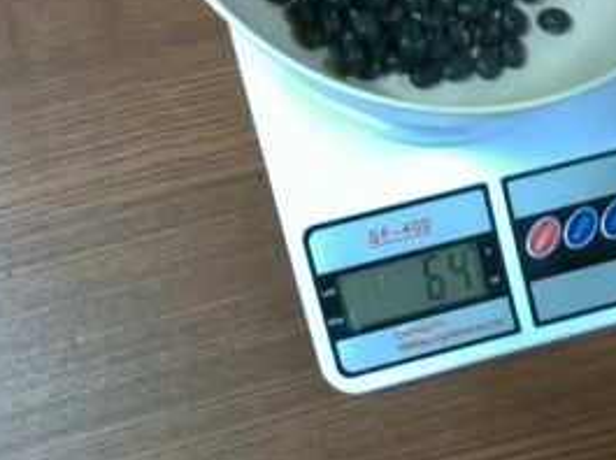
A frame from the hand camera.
How wide is the display where the fingers would close on it (cm)? No need to be exact. Spell it out. Two centimetres
How big is the display along its longest side (cm)? No need to be exact. Spell it out. Five centimetres
How much is the distance from the display at [433, 279] to the small scale at [480, 247] (cm)? No need to be exact. Spell it out. Two centimetres
